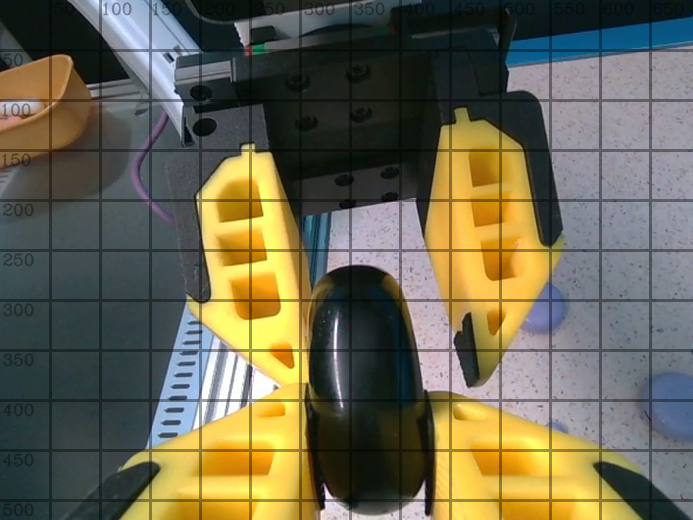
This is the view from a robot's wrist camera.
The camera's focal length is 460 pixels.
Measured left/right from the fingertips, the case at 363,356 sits 2mm left.
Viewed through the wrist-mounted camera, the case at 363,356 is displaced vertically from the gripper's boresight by 22mm up.
